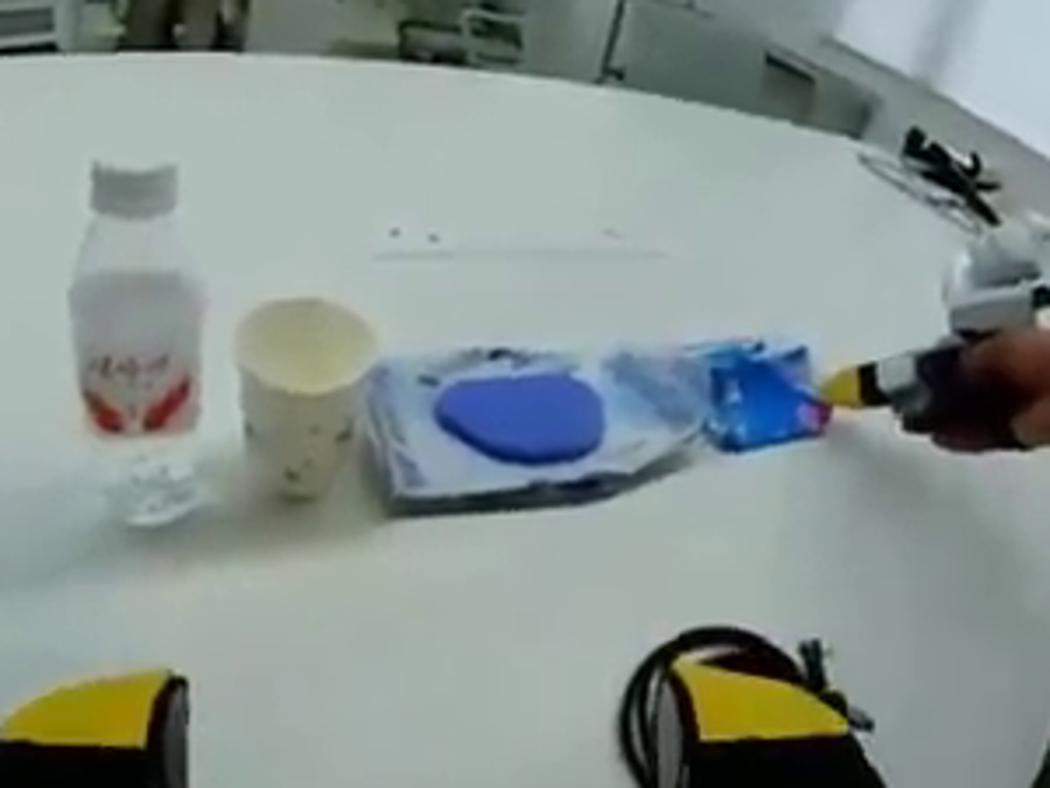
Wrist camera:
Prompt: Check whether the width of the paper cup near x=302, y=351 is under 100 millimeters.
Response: yes

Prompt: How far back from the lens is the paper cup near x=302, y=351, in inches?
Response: 13.6 inches

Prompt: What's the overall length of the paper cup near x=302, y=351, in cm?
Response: 10.0 centimeters

